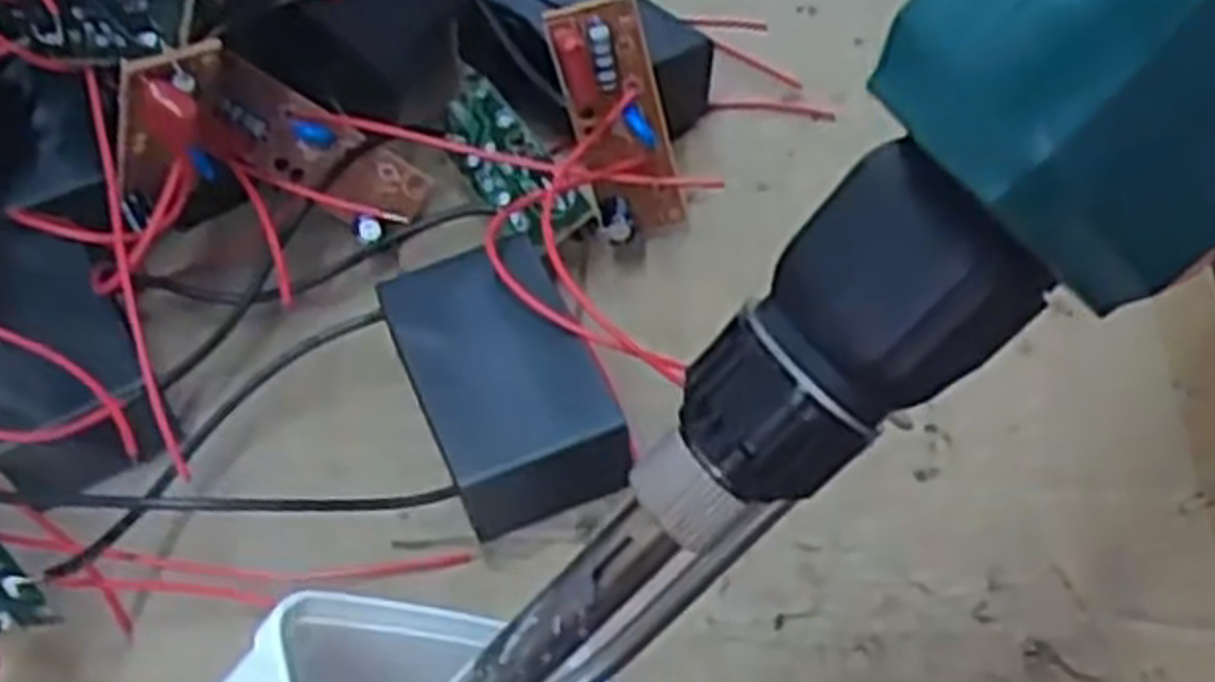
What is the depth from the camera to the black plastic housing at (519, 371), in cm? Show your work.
Edges: (454, 255), (564, 512)
True size parallel to the image plane ≈ 4.7 cm
Size in the image = √((564 − 454)² + (512 − 255)²) = 280 px
Focal length ≈ 1320 px
Depth = focal length × true size / size in the image = 1320 × 4.7 / 280 = 22.2 cm
